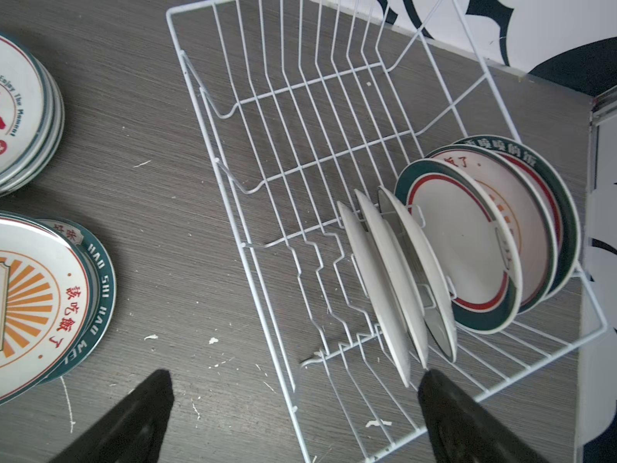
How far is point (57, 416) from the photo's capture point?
290 mm

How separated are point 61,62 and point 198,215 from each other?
0.289 metres

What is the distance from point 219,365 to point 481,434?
32.0 centimetres

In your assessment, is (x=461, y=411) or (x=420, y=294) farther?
(x=420, y=294)

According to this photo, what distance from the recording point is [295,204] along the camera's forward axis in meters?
0.365

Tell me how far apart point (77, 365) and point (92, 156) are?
24.8 centimetres

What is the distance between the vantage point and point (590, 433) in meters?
0.396

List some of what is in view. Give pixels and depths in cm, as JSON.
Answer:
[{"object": "dish rack", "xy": [277, 98], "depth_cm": 38.9}]

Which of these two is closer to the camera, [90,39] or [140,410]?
[140,410]

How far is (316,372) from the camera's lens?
0.334 m

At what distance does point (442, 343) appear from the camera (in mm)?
224

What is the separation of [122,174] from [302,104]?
27.1 centimetres

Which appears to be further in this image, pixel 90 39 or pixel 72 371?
pixel 90 39

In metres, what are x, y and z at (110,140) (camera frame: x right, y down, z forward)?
(-0.275, -0.118, 0.352)

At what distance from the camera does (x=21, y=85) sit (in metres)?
0.316

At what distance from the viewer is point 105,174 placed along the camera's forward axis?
13.53 inches

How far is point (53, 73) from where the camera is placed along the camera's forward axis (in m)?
0.357

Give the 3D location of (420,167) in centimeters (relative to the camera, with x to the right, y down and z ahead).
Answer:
(12.1, -6.5, 28.4)
